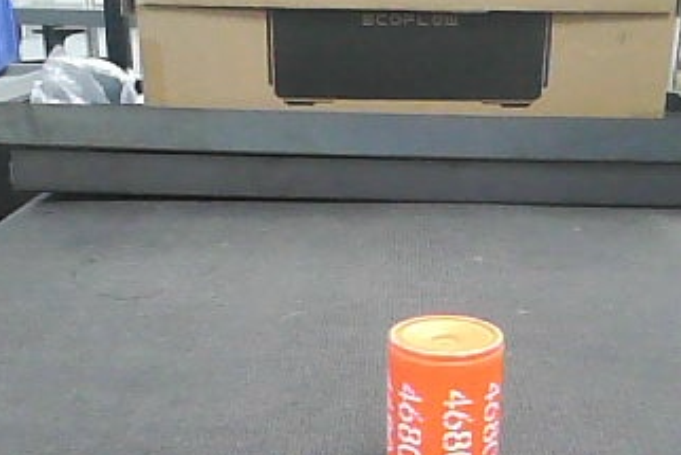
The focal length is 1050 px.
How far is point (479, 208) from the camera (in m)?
0.919
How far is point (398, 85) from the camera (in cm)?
92.4
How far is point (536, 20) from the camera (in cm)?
90.5
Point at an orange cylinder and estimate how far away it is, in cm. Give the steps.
Pixel: (445, 379)
Endpoints: (388, 424), (500, 427)
Span in pixels = √((500 − 388)² + (427 − 424)²) = 112 px
True span ≈ 4.4 cm
Depth = focal length × true span ÷ span in pixels = 1050 × 4.4 ÷ 112 = 41.2 cm
